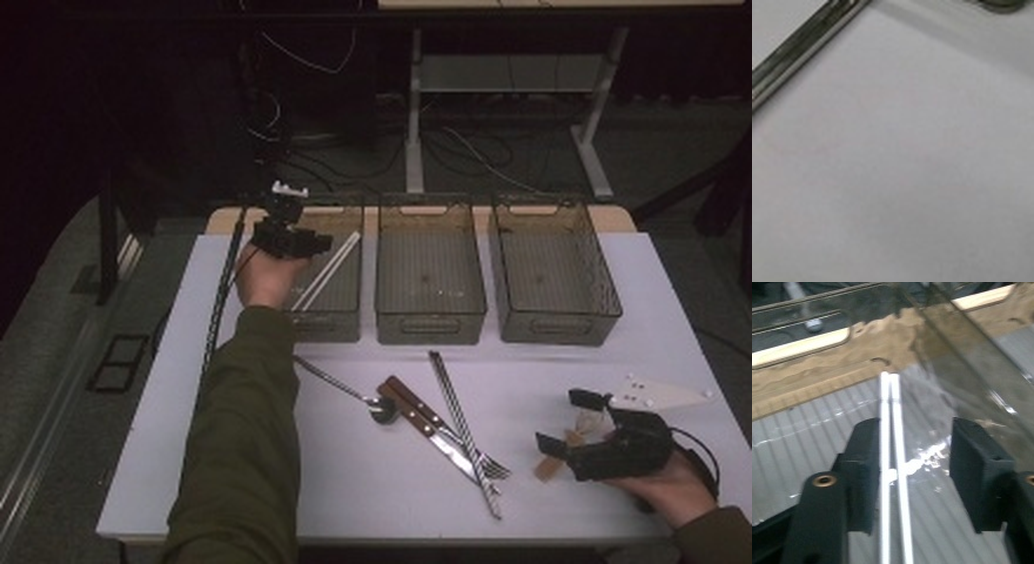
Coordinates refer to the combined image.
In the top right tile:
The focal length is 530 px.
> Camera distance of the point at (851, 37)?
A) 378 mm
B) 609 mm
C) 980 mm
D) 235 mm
D
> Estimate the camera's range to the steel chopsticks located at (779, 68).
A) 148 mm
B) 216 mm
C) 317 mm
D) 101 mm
B
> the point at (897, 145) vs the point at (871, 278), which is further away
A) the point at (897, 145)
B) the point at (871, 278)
A
